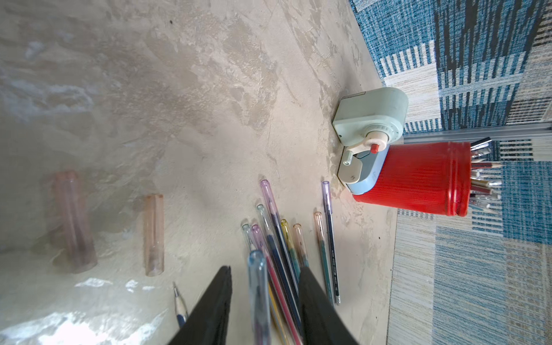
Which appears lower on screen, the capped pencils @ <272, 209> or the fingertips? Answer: The fingertips.
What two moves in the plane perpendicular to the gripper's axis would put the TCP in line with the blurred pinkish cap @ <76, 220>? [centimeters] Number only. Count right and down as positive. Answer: -9.8, -2.1
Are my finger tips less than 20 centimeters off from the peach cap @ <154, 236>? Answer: Yes.
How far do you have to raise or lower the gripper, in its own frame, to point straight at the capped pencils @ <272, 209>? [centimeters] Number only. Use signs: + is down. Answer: 3.5
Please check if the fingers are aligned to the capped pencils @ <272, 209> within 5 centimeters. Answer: Yes.
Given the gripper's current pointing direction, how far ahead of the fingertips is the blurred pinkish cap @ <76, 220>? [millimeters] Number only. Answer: 14
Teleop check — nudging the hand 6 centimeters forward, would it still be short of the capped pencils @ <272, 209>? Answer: Yes.
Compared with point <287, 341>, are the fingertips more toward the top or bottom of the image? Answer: Top.
